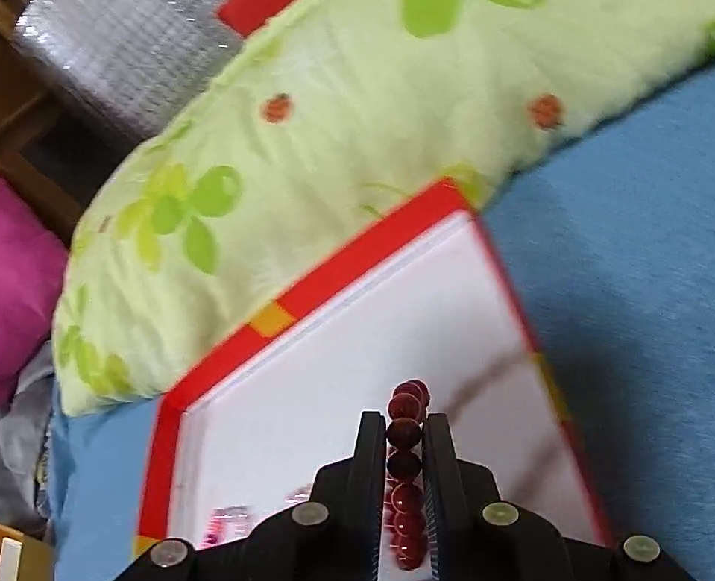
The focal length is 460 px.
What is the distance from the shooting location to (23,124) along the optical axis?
736 mm

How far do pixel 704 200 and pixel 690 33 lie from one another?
3.51 inches

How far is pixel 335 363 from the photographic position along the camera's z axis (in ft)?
0.779

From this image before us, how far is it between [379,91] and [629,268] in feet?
0.466

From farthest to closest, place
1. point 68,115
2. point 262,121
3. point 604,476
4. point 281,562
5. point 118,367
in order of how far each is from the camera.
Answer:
point 68,115, point 118,367, point 262,121, point 604,476, point 281,562

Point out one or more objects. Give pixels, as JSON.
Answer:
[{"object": "red bracelet", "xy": [408, 435]}]

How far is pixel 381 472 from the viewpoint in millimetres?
93

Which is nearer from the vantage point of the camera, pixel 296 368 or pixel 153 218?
pixel 296 368

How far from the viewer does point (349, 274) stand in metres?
0.253

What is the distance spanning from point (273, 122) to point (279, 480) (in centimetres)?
19.2

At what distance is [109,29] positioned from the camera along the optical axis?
0.700m

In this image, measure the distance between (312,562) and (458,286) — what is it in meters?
0.157

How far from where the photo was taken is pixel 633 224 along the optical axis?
0.541ft

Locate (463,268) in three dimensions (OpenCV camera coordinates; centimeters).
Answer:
(5.0, -1.1, 21.2)

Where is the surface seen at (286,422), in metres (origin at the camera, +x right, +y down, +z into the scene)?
(-0.039, 0.071, 0.240)

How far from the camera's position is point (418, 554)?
0.444 feet

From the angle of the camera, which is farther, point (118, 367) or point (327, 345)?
point (118, 367)

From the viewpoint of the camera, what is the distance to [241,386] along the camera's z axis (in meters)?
0.294
